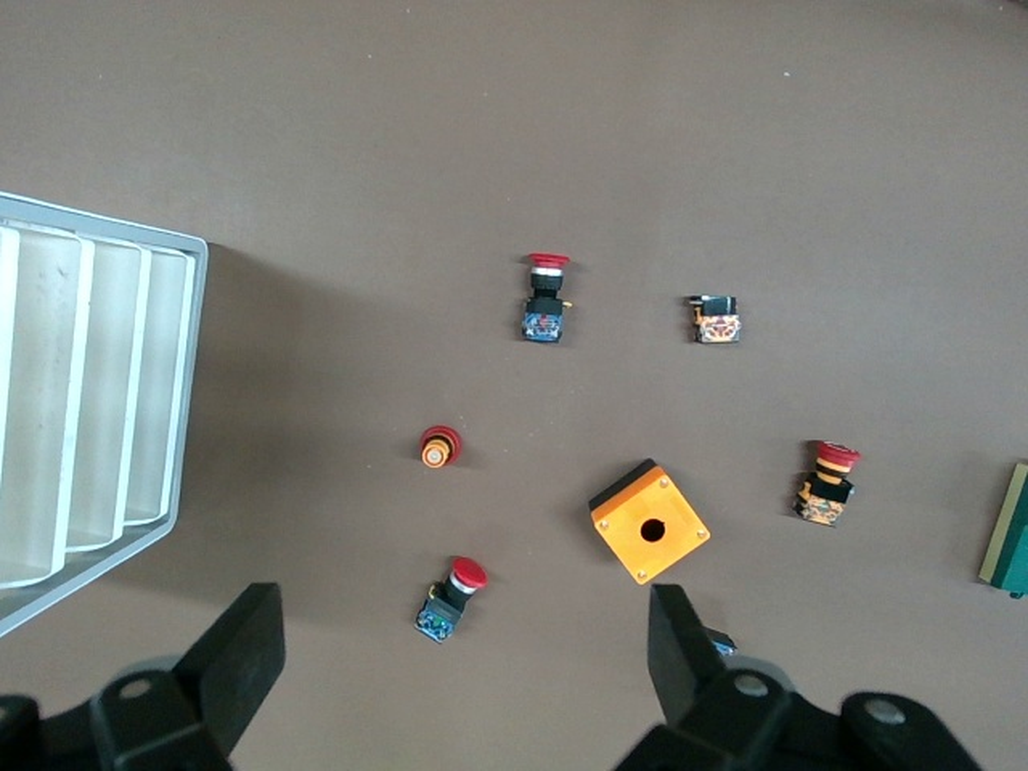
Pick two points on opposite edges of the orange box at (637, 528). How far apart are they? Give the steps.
True size ~ 7.8 cm
Edges: (611, 547), (683, 496)
Size in pixels = sqrt((683 - 611)**2 + (547 - 496)**2) = 88 px
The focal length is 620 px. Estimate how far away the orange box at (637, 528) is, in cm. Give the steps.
Distance = focal length * true size / size in pixels = 620 * 7.8 / 88 = 55.0 cm
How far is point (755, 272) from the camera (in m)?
0.580
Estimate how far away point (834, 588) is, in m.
0.620
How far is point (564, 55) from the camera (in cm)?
55.5
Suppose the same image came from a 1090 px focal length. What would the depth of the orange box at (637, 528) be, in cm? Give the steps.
Distance = focal length * true size / size in pixels = 1090 * 7.8 / 88 = 96.6 cm
